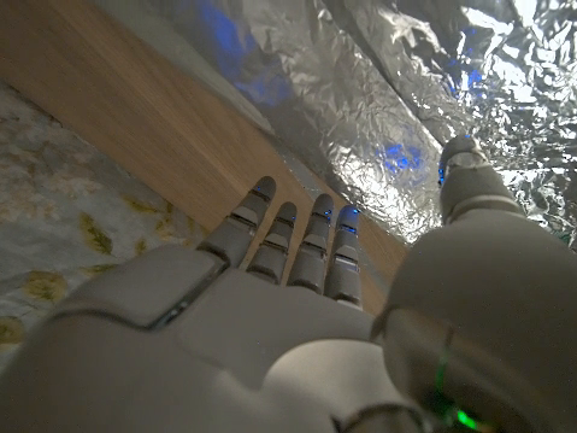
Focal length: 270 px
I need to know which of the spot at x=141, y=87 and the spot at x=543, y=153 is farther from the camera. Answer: spot at x=141, y=87
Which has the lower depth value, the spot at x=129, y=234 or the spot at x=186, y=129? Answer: spot at x=186, y=129
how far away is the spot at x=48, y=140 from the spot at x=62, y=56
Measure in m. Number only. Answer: 0.13
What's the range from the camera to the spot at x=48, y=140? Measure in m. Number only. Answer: 0.33
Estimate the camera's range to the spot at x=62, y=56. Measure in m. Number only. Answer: 0.24
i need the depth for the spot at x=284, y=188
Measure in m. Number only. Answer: 0.27
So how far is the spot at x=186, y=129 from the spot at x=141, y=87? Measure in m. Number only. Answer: 0.04
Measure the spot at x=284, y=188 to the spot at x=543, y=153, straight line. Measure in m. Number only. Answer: 0.20
